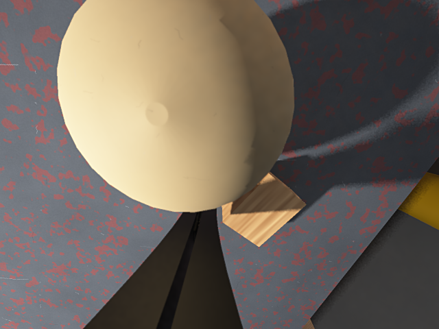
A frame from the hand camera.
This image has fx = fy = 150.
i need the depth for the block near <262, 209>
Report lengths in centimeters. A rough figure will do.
9
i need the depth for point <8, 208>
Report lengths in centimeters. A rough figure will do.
10
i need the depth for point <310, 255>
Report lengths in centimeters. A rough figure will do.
12
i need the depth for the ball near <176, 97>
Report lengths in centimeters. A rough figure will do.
2
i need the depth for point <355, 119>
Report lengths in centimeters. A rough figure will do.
9
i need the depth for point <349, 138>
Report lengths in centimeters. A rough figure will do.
9
